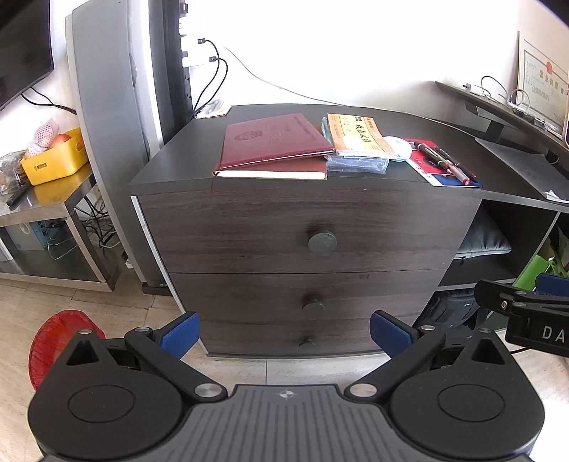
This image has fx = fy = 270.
Which would take fewer copies to span the length of a table: the round grey knob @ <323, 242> or the top drawer @ <240, 230>? Answer: the top drawer
To retreat from the yellow bin @ <74, 159>, should a gripper at the image's centre head right or left in the picture? Answer: right
If the robot was trying to centre the yellow bin @ <74, 159>, did its aim overshoot to the right? Answer: yes
